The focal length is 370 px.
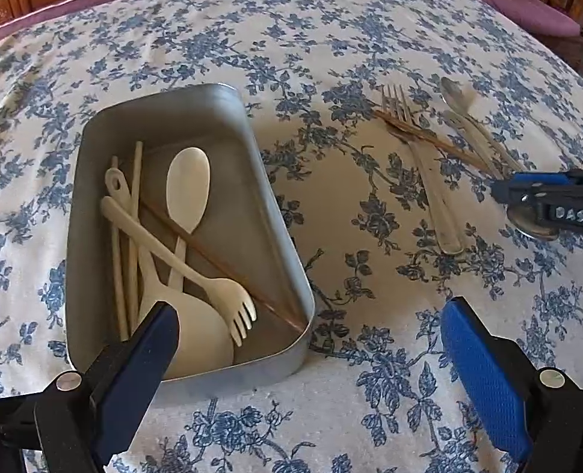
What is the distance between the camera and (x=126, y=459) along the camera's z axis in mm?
165

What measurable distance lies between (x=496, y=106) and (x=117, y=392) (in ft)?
1.374

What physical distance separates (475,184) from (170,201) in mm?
239

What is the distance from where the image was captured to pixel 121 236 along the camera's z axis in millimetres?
244

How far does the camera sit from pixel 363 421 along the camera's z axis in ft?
0.597

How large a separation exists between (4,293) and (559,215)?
0.379 m

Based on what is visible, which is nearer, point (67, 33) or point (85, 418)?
point (85, 418)

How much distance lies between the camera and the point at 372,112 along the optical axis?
0.328 meters

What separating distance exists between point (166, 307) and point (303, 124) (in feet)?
0.793

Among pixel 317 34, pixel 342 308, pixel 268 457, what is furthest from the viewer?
pixel 317 34

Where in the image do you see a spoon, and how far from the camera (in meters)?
(189, 180), 0.254 meters

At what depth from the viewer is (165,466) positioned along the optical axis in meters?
0.165

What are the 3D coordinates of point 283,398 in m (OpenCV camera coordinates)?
(-0.005, 0.090, 0.191)

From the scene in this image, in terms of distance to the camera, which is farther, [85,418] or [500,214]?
[500,214]

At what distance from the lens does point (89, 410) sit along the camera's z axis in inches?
2.73

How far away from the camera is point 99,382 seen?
7.6 centimetres

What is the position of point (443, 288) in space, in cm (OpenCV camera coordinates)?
(9.9, 3.5, 22.7)

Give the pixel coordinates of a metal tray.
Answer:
(251, 155)

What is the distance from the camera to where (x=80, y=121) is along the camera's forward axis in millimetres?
326

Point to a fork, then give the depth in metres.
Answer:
(227, 302), 0.209 metres
